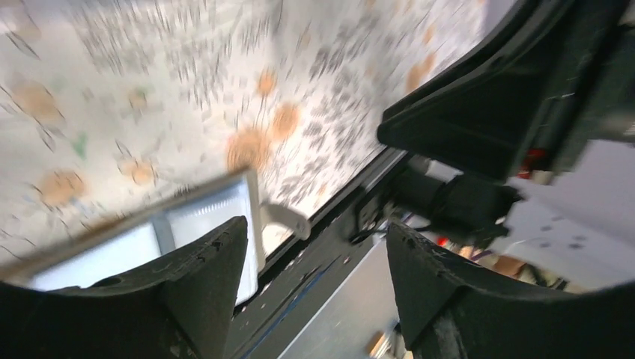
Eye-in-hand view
For this image, determine the depth of pixel x=90, y=185.
Answer: approximately 16.9 cm
Does pixel x=442, y=34 appear closer to the camera than pixel x=76, y=283 in this picture? (Y/N)
Answer: N
How far off is pixel x=112, y=179 from whoever took this picture?
Answer: approximately 17.7 cm
Quick one: depth of pixel x=261, y=247?
Answer: approximately 29.1 cm
Quick sanity check: pixel x=298, y=263 more than 20 cm out from the camera? (Y/N)
Answer: Y
